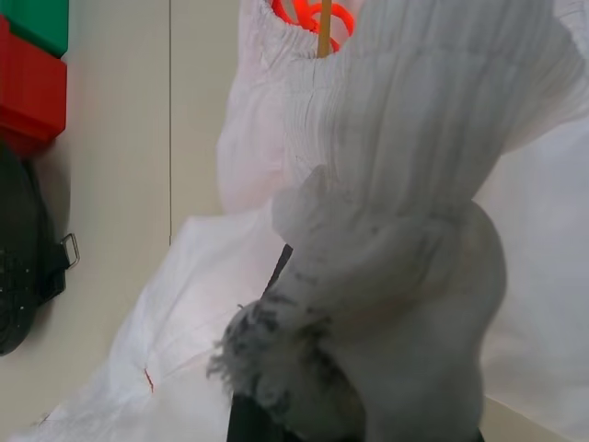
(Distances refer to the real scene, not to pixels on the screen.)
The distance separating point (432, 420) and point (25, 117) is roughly 49.5 centimeters.
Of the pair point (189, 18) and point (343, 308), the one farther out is point (189, 18).
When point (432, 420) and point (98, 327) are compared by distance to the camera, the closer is point (432, 420).
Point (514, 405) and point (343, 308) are 10.2 centimeters apart.
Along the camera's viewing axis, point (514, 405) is 12.6 centimeters out.
